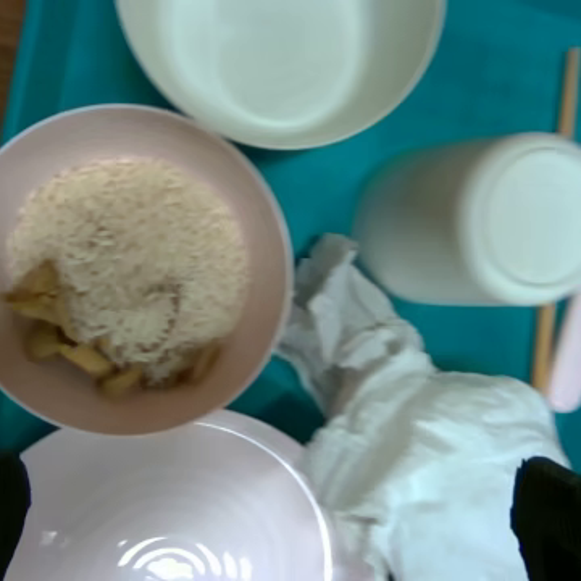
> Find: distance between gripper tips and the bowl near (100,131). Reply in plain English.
From the end effector fingertips to the bowl near (100,131) it is 5.8 inches.
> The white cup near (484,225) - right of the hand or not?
Yes.
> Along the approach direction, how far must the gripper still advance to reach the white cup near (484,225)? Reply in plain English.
The approach-axis offset between the TCP and the white cup near (484,225) is 3.4 inches.
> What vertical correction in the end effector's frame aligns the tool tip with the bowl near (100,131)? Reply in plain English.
The gripper's vertical error to the bowl near (100,131), expressed in its own frame, is 1.6 inches up.
